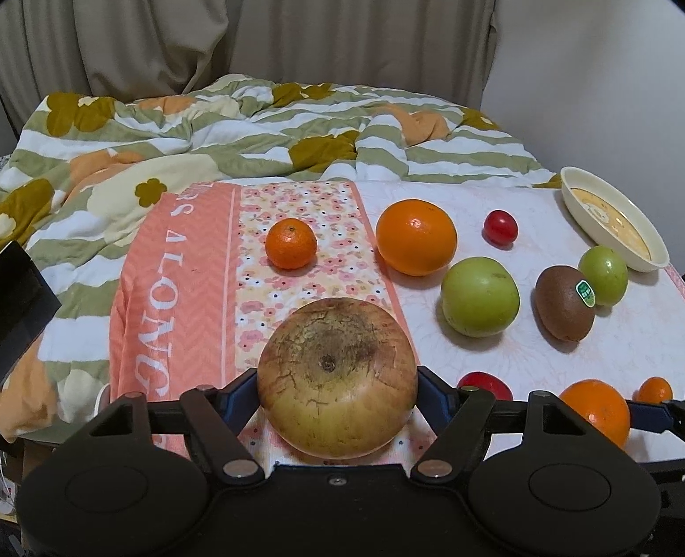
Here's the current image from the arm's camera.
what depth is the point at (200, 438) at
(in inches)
2.7 inches

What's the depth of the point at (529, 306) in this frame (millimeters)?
233 millimeters

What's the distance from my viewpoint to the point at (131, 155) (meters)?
0.628 meters

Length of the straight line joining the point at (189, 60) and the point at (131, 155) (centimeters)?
59.3 centimeters

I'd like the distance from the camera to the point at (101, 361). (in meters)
0.366 meters

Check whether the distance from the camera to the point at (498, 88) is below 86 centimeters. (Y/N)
N

